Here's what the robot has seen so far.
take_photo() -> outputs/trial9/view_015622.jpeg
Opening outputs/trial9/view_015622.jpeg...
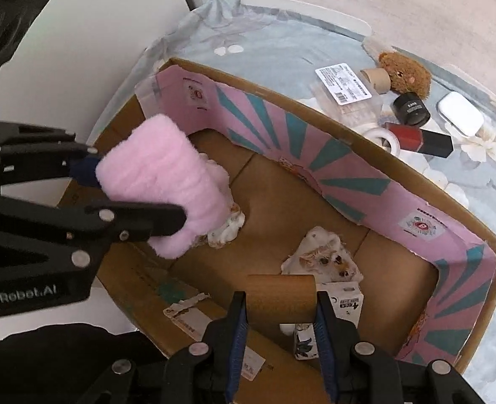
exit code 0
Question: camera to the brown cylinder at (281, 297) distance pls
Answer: 10.6 cm

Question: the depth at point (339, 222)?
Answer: 22.4 cm

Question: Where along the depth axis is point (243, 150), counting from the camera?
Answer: 27.3 cm

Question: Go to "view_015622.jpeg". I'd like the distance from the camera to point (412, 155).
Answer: 21.9 cm

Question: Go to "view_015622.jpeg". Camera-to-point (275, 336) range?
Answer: 20.5 cm

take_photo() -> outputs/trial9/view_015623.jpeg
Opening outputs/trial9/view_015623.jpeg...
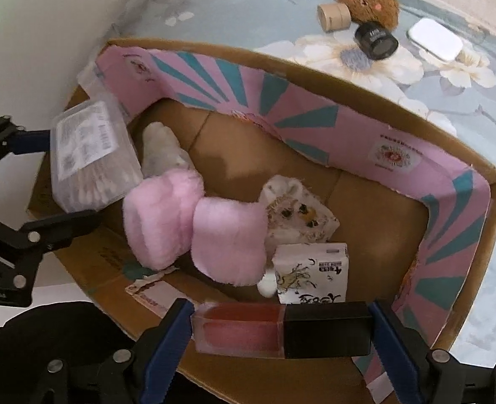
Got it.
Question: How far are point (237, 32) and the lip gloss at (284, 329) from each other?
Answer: 30.7 cm

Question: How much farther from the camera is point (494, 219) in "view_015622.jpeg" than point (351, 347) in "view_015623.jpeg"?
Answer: 8.2 cm

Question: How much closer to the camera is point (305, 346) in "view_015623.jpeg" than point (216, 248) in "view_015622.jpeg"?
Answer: 14.9 cm

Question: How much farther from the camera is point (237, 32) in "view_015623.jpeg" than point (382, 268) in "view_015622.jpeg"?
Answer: 6.2 cm

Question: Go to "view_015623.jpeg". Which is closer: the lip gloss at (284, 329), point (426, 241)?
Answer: The lip gloss at (284, 329)

